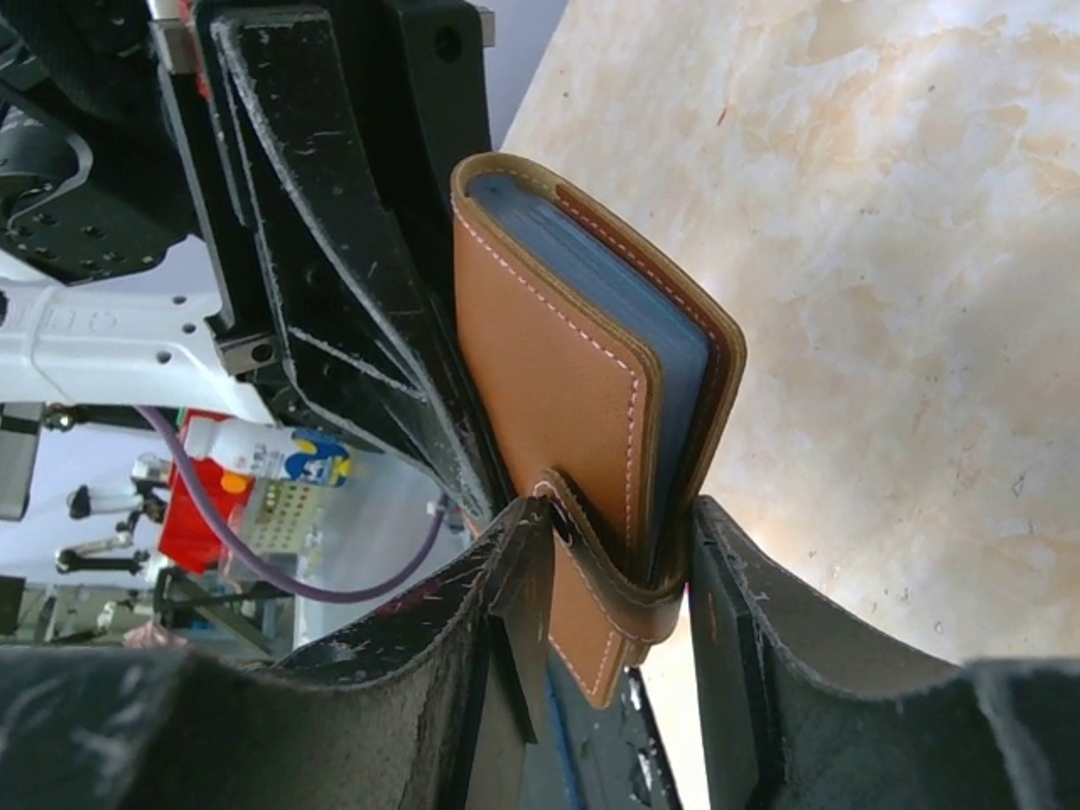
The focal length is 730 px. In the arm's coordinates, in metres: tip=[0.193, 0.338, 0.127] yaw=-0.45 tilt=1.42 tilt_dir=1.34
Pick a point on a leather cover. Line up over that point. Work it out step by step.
Leather cover: at (562, 370)
Where the gripper would land: (944, 580)
Gap right in the image ≈ 0.020 m (as if seen from straight overhead; perspective puts the point's pixel left of the landing spot)
Gap up in the image ≈ 0.015 m
Image right, in the arm's axes = (cos(yaw), sin(yaw)) = (cos(-0.45), sin(-0.45)) = (0.900, -0.435)
Image up, in the arm's axes = (-sin(yaw), cos(yaw)) = (0.435, 0.900)
Move = gap right × image right + gap up × image up = 0.020 × (0.900, -0.435) + 0.015 × (0.435, 0.900) = (0.025, 0.005) m
New position = tip + move = (0.193, 0.338) + (0.025, 0.005) = (0.218, 0.343) m
Distance to move = √(0.025² + 0.005²) = 0.025 m
Lined up before moving (within 0.02 m)? 0.025 ≥ 0.02, so no
